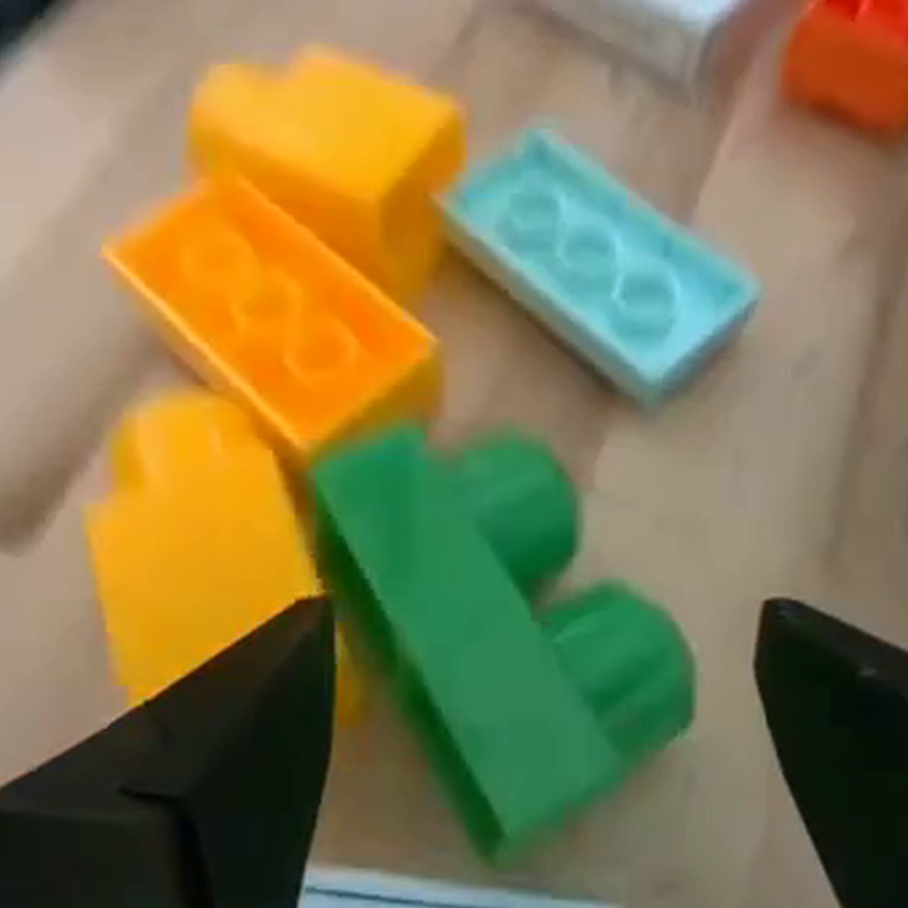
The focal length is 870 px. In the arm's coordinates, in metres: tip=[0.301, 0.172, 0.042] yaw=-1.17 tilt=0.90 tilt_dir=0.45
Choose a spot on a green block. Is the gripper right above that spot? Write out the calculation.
Green block: pixel (507, 644)
Spot straight below the gripper: (553, 662)
Error right in the picture: about -0.006 m
Error up in the picture: about 0.002 m
Picture right, in the arm's axes = (cos(yaw), sin(yaw)) = (cos(-1.17), sin(-1.17)) = (0.390, -0.921)
Picture up, in the arm's axes = (-sin(yaw), cos(yaw)) = (0.921, 0.390)
Move = error right * picture right + error up * picture up = -0.006 * (0.390, -0.921) + 0.002 * (0.921, 0.390) = (0.000, 0.006) m
Target = tip + move = (0.301, 0.172) + (0.000, 0.006) = (0.301, 0.178) m
Length of the move = sqrt(0.000^2 + 0.006^2) = 0.006 m
Lined up (within 0.02 m)? 0.006 < 0.02, so yes
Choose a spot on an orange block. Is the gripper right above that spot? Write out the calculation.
Orange block: pixel (266, 309)
Spot straight below the gripper: (553, 662)
Error right in the picture: about -0.049 m
Error up in the picture: about 0.069 m
Picture right, in the arm's axes = (cos(yaw), sin(yaw)) = (cos(-1.17), sin(-1.17)) = (0.390, -0.921)
Picture up, in the arm's axes = (-sin(yaw), cos(yaw)) = (0.921, 0.390)
Move = error right * picture right + error up * picture up = -0.049 * (0.390, -0.921) + 0.069 * (0.921, 0.390) = (0.044, 0.072) m
Target = tip + move = (0.301, 0.172) + (0.044, 0.072) = (0.345, 0.244) m
Length of the move = sqrt(0.044^2 + 0.072^2) = 0.084 m
Lined up (within 0.02 m)? 0.084 >= 0.02, so no
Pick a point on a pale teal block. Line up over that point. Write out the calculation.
Pale teal block: pixel (595, 255)
Spot straight below the gripper: (553, 662)
Error right in the picture: about 0.013 m
Error up in the picture: about 0.090 m
Picture right, in the arm's axes = (cos(yaw), sin(yaw)) = (cos(-1.17), sin(-1.17)) = (0.390, -0.921)
Picture up, in the arm's axes = (-sin(yaw), cos(yaw)) = (0.921, 0.390)
Move = error right * picture right + error up * picture up = 0.013 * (0.390, -0.921) + 0.090 * (0.921, 0.390) = (0.088, 0.023) m
Target = tip + move = (0.301, 0.172) + (0.088, 0.023) = (0.389, 0.195) m
Length of the move = sqrt(0.088^2 + 0.023^2) = 0.091 m
Lined up to begin with (within 0.02 m)? 0.091 >= 0.02, so no
